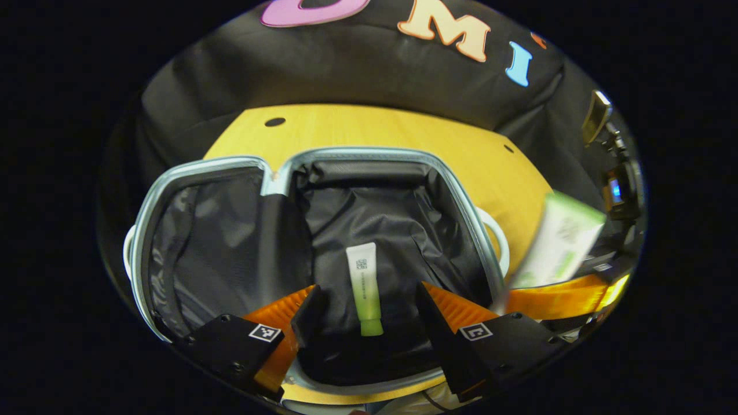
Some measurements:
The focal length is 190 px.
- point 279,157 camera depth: 31 cm
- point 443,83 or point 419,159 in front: point 419,159
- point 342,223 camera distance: 24 cm
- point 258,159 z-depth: 20 cm
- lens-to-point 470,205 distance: 21 cm
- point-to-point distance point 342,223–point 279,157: 20 cm
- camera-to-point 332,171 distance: 24 cm
